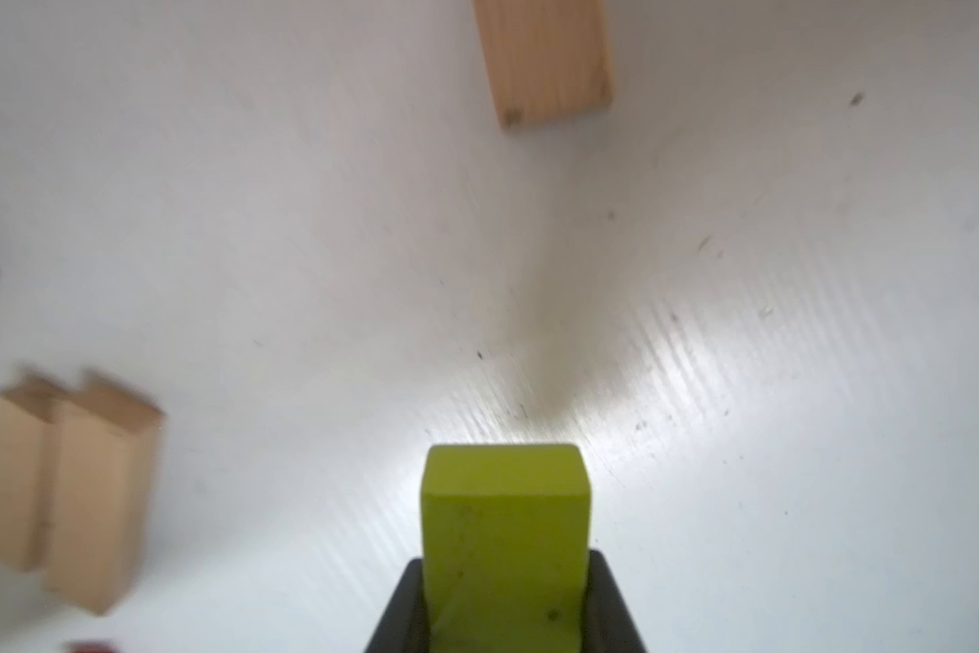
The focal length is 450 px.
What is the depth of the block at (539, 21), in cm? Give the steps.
Actual span ≈ 2.8 cm
Opposite edges: (480, 33), (601, 9)
Span in the image = √((601 - 480)² + (33 - 9)²) = 123 px
Distance from the camera = focal length · actual span / span in the image = 450 · 2.8 / 123 = 10.2 cm
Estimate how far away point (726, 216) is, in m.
0.123
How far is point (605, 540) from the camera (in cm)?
15.3
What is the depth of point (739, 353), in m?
0.132
